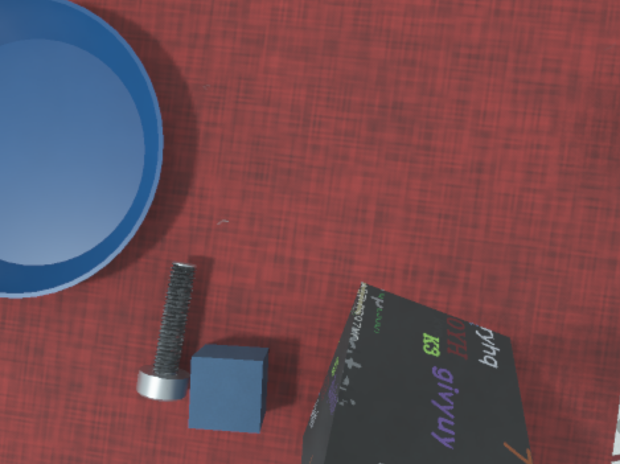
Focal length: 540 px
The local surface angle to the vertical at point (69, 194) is 90 degrees.
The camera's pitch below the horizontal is 88 degrees.
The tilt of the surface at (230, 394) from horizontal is 0 degrees.
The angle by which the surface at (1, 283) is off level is 58 degrees.
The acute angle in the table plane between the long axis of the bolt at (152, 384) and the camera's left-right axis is 80 degrees.
